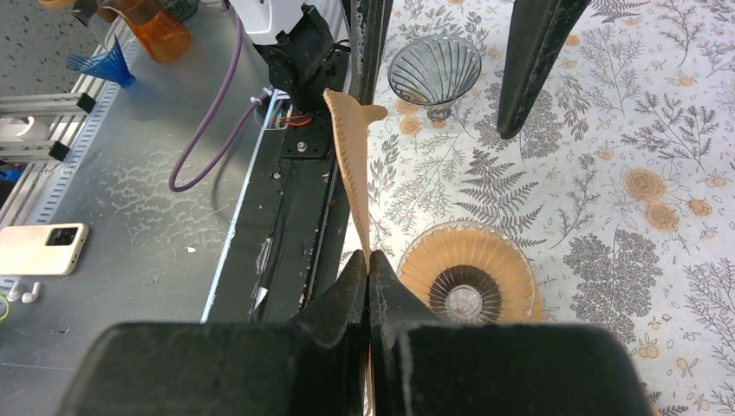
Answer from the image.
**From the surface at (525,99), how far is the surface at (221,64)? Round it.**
0.66 metres.

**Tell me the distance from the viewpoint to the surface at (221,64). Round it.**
0.67 metres.

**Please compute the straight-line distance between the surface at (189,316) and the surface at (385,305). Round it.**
0.46 metres.

